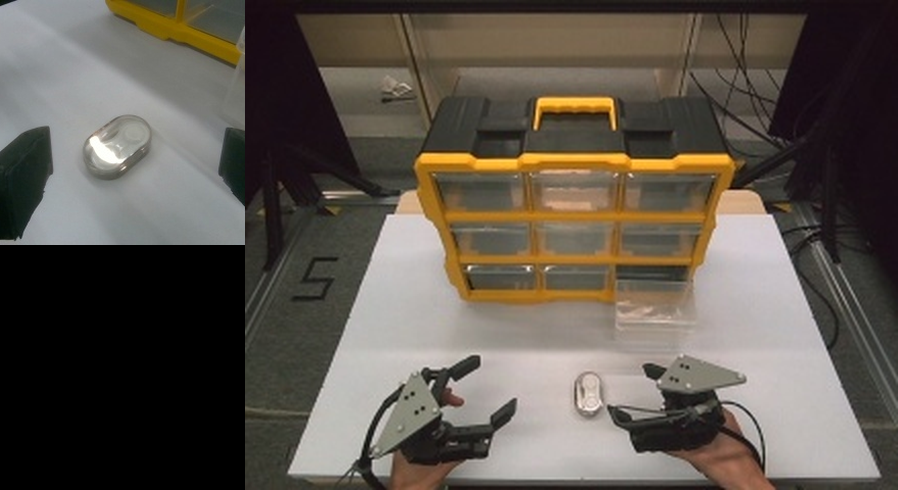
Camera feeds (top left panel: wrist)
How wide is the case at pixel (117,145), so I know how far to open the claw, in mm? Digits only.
42
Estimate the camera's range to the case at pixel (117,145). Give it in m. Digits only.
0.182
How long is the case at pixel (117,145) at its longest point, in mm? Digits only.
63
